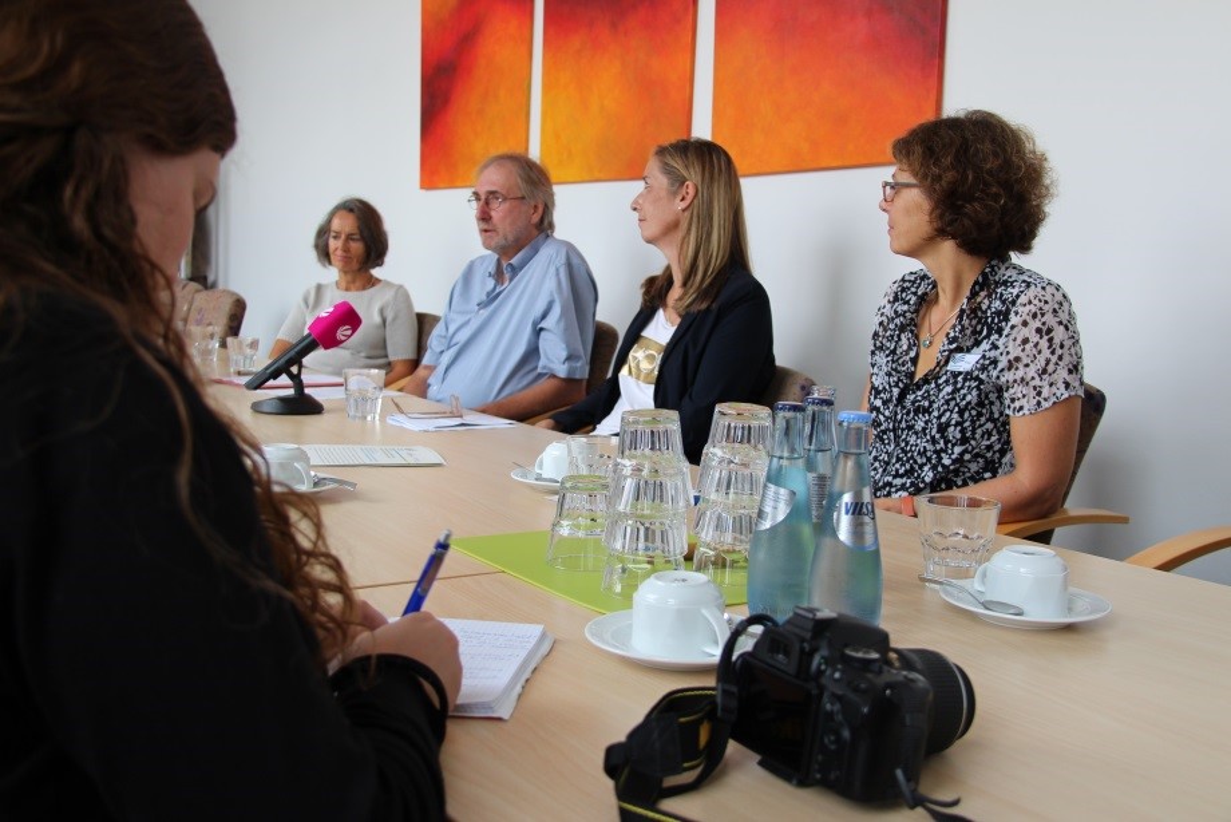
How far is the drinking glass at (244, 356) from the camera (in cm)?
351.2
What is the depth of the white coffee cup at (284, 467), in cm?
166.7
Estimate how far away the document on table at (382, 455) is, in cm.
207.2
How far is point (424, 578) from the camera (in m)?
0.943
